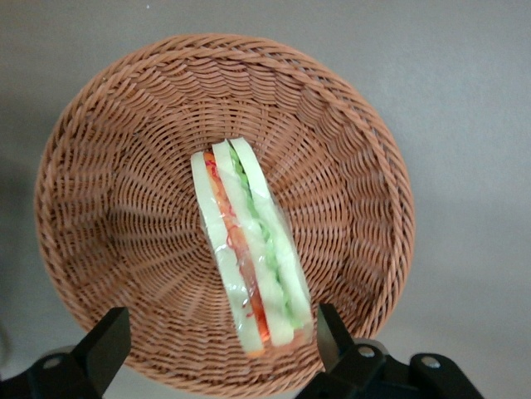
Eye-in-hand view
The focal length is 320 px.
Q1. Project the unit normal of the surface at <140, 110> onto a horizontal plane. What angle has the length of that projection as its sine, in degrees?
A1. 62

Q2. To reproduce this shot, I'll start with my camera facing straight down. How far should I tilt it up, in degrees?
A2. 14

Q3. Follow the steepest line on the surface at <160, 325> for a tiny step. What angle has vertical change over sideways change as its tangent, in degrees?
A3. 57

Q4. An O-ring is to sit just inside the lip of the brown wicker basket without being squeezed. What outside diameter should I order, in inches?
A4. 10.7

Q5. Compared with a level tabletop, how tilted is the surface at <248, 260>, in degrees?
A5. 40

